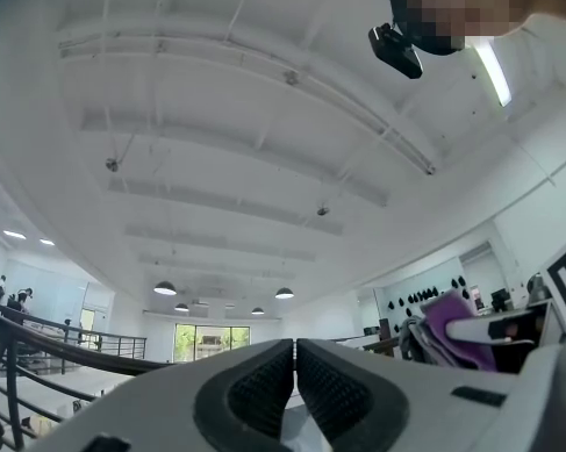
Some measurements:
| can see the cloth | yes |
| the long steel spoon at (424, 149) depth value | not visible |
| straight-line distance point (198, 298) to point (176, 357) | 2.45 m |
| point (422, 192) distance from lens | 3.04 m |
